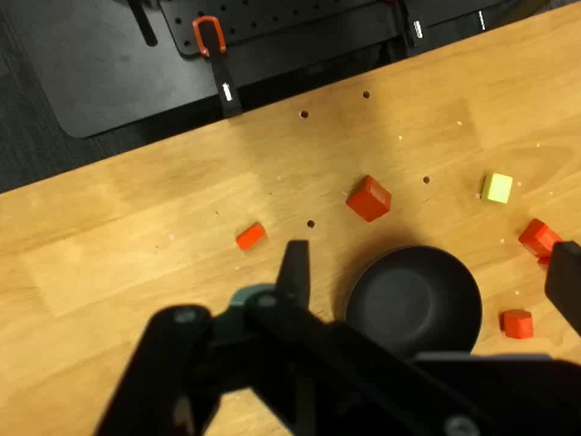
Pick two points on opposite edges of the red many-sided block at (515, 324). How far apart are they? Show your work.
Real span ≈ 3.7 cm
Opposite edges: (503, 324), (532, 324)
Span in pixels = 532 - 503 = 29 px
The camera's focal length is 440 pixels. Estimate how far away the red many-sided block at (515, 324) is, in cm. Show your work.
Depth = focal length × real span / span in pixels = 440 × 3.7 / 29 = 56.1 cm
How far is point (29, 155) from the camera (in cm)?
119.4
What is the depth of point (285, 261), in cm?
13.8
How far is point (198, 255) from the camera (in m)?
0.520
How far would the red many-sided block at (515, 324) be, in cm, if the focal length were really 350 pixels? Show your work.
Depth = focal length × real span / span in pixels = 350 × 3.7 / 29 = 44.7 cm
